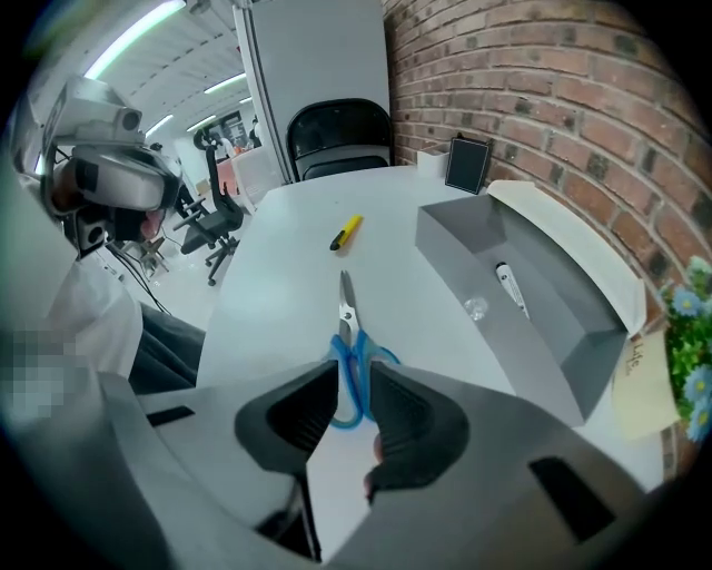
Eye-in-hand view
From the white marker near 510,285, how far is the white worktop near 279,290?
Roughly 26.1cm.
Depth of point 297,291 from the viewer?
Roughly 19.0cm.
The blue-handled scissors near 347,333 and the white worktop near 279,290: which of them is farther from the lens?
The white worktop.
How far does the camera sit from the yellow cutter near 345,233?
Roughly 23.5cm.
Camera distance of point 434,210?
Roughly 18.1cm.
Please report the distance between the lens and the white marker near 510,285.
Roughly 14.1cm.
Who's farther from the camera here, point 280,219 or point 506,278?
Point 280,219.
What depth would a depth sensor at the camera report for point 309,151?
Roughly 56.9cm.
